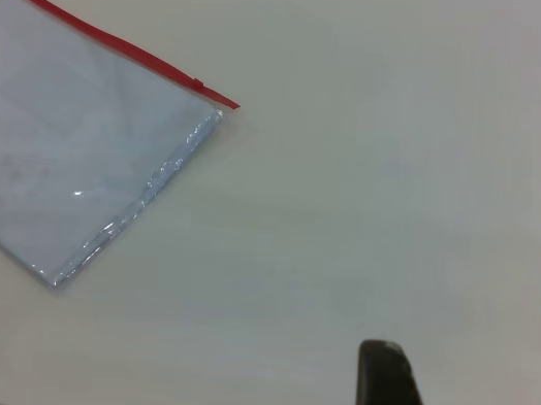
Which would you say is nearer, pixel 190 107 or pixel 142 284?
pixel 142 284

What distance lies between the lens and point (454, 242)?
53.5 centimetres

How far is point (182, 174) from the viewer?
1.855 ft

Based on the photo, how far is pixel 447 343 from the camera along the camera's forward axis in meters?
0.49

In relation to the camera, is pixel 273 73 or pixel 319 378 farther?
pixel 273 73

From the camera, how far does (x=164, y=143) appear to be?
0.58m

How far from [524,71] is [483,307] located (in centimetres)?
26.8

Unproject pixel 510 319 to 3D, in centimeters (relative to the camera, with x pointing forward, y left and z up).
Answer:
(49.9, -18.7, -9.2)

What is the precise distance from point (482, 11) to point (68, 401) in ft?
1.84

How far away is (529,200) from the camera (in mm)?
559

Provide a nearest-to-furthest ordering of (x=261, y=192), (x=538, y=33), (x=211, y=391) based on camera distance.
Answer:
(x=211, y=391) < (x=261, y=192) < (x=538, y=33)

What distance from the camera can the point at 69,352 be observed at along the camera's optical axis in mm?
475

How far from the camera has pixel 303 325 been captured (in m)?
0.49

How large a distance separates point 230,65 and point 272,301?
0.26 m

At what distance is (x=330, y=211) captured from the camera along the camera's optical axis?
54.8cm

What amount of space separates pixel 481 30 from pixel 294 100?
0.22 metres

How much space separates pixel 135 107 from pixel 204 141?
79 mm

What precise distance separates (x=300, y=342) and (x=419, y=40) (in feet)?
1.16

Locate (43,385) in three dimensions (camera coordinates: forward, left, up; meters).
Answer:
(0.461, 0.167, -0.136)

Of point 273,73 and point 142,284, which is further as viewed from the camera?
point 273,73

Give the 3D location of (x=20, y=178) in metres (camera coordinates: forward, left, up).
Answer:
(0.556, 0.223, 0.021)

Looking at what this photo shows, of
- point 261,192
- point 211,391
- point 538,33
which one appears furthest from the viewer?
point 538,33

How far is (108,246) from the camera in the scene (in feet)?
1.72
